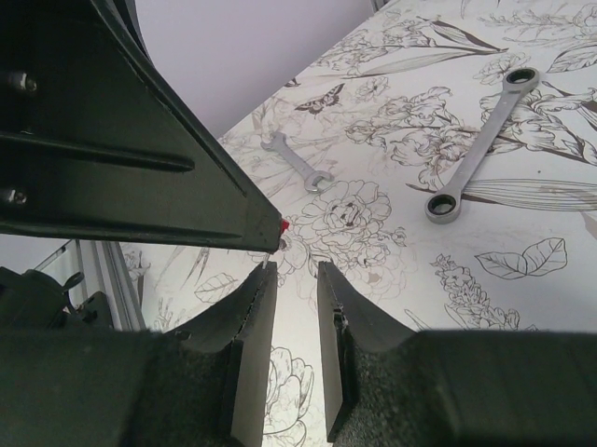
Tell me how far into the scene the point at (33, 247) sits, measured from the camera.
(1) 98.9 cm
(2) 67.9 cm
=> (2) 67.9 cm
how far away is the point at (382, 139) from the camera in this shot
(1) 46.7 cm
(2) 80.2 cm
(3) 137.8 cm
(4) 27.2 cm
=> (1) 46.7 cm
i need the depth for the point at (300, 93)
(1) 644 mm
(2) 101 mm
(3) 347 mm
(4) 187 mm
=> (1) 644 mm
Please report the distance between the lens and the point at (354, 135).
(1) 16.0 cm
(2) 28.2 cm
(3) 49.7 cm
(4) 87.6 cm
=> (3) 49.7 cm
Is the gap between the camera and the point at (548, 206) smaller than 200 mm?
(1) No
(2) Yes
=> (1) No
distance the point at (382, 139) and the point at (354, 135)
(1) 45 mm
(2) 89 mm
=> (1) 45 mm
